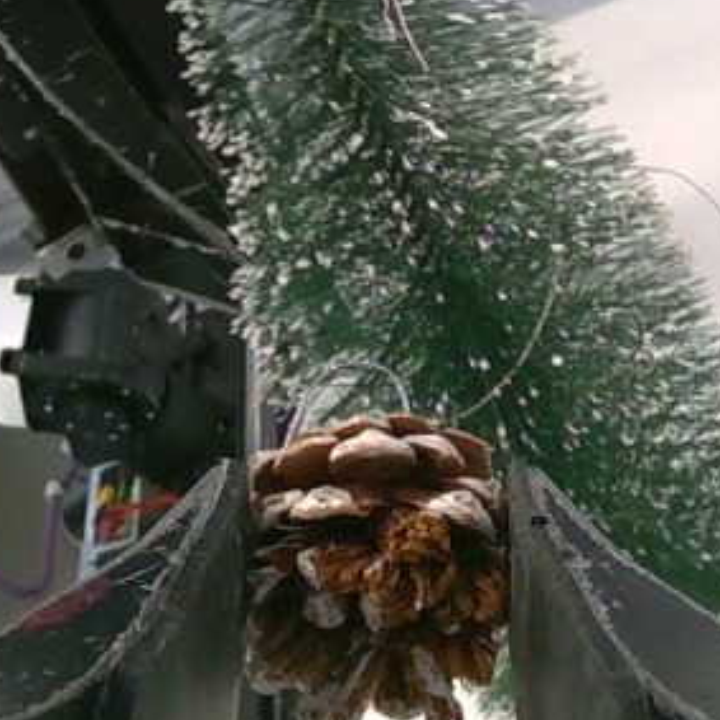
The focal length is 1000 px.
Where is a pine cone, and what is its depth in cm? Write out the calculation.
Location: (377, 573)
Endpoints: (375, 707), (382, 419)
Apparent size = √((382 − 375)² + (707 − 419)²) = 288 px
True size ≈ 3.8 cm
Depth = focal length × true size / apparent size = 1000 × 3.8 / 288 = 13.2 cm
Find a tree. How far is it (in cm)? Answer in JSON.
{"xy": [446, 230], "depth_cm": 18.9}
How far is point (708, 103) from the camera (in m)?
0.576
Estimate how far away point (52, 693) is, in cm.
7.1
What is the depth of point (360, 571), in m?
0.127
